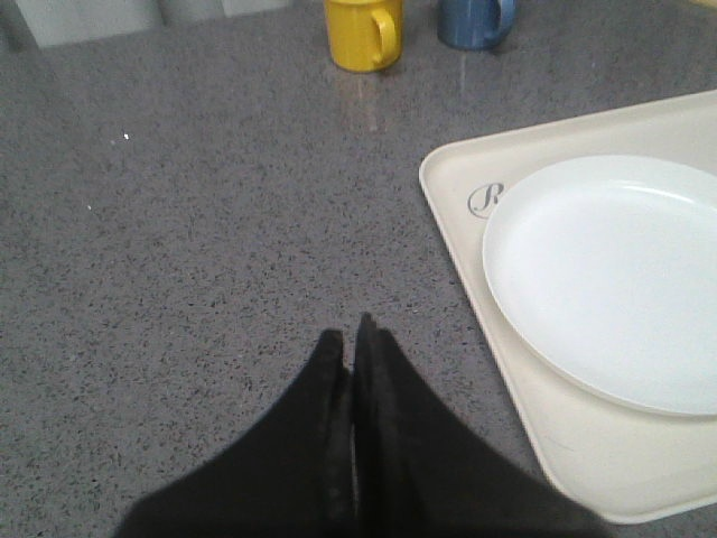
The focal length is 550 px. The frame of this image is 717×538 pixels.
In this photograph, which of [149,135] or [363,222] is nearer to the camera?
[363,222]

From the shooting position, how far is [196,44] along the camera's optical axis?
584 millimetres

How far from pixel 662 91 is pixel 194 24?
1.563 feet

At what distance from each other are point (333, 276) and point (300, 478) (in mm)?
292

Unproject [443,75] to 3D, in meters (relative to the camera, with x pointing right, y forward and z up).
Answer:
(0.077, 0.507, 0.155)

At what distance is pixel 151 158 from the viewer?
45.6 centimetres

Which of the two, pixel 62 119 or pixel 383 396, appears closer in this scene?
pixel 383 396

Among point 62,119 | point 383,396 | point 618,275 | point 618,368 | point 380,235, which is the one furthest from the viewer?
point 62,119

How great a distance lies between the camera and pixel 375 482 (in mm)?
82

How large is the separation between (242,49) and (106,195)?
22.6 centimetres

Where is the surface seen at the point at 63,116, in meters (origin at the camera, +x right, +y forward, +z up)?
(-0.273, 0.510, 0.118)

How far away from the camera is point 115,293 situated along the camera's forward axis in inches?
14.22

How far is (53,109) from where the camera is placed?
0.520 m

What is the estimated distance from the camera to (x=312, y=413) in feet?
0.273

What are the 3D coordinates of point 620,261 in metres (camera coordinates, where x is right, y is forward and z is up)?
(0.161, 0.342, -0.011)

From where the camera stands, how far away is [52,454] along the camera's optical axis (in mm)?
290

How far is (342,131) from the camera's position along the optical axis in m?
0.462

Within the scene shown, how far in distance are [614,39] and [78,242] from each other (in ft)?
1.636

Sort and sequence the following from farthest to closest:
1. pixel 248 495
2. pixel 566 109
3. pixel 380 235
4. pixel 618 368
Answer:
pixel 566 109, pixel 380 235, pixel 618 368, pixel 248 495

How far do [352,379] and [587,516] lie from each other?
6.5cm

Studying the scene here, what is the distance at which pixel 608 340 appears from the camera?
1.000 ft

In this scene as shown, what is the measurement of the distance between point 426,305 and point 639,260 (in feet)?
0.441

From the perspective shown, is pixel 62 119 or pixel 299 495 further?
pixel 62 119
